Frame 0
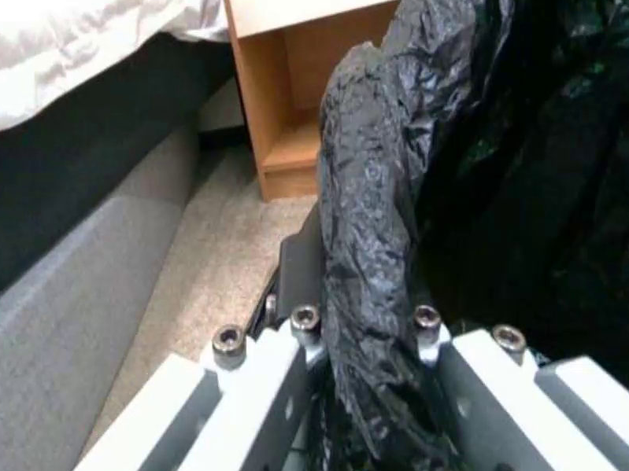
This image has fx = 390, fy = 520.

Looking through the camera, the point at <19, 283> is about 41.8 cm away.
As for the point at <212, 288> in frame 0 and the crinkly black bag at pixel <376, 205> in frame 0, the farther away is the point at <212, 288> in frame 0.
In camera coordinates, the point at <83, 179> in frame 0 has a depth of 50.5 cm.
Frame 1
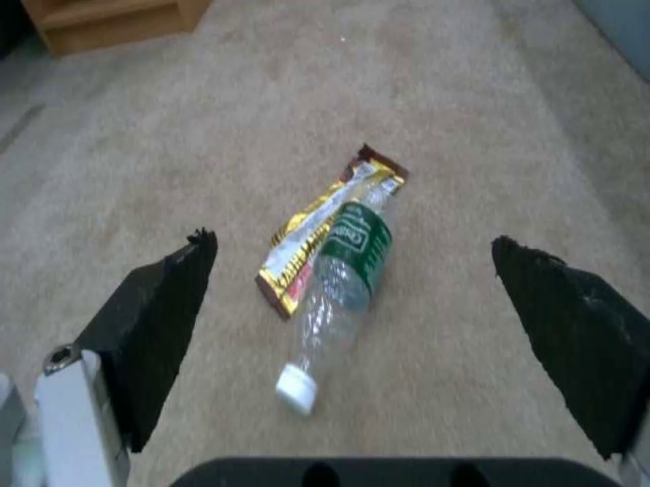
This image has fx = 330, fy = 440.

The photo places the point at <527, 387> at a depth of 26.7 cm.
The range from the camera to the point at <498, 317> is 30.3 cm.
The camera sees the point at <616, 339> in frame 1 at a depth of 7.3 cm.
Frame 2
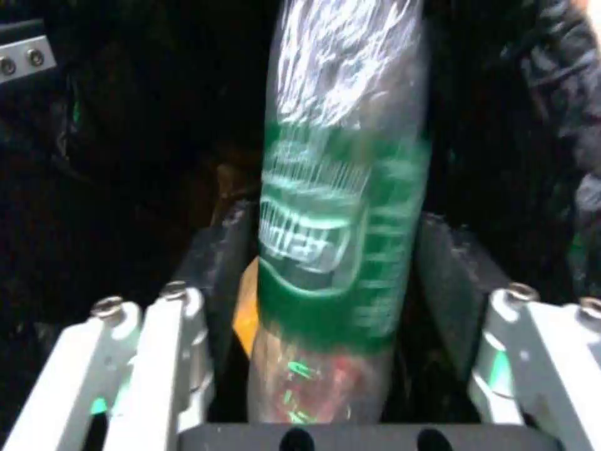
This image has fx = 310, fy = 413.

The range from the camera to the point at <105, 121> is 17.3 cm.
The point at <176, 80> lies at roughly 17.9 cm from the camera.
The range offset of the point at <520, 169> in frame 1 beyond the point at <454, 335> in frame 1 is 9.5 cm.
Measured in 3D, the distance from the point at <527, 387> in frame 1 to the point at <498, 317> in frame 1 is 5.2 cm.
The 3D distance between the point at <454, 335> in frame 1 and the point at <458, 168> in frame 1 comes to 18.1 cm.
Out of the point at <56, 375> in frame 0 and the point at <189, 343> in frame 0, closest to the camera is the point at <56, 375> in frame 0.
